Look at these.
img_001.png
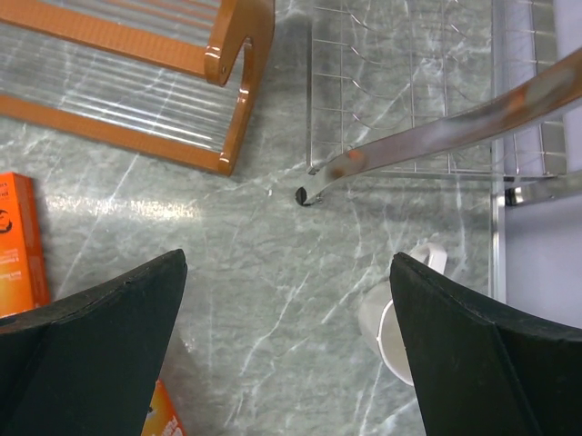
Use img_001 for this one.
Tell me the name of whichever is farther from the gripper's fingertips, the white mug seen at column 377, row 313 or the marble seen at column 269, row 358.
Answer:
the marble
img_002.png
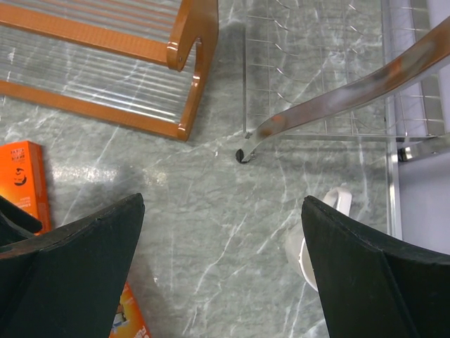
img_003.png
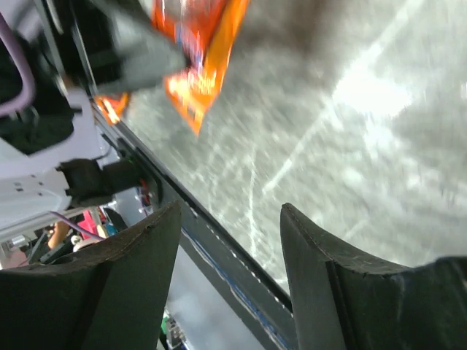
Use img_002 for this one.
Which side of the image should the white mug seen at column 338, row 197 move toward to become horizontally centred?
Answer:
left
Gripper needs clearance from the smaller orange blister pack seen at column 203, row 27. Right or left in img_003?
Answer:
right
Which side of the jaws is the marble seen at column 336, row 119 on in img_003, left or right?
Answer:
right
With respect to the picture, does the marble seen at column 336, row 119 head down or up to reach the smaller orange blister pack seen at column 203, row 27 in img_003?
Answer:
up
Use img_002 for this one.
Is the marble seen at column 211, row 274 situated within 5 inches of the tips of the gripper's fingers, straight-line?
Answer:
no
